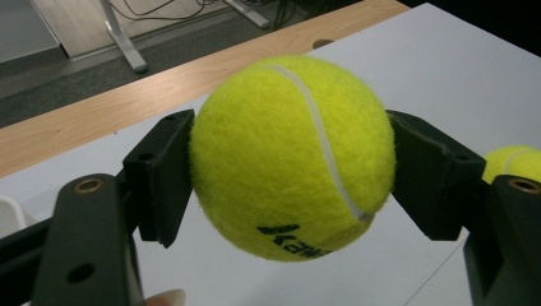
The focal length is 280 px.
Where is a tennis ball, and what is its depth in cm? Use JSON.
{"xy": [291, 143], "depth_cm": 5.9}
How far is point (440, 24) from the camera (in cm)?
49.6
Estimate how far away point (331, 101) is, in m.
0.06
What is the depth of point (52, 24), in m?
1.64
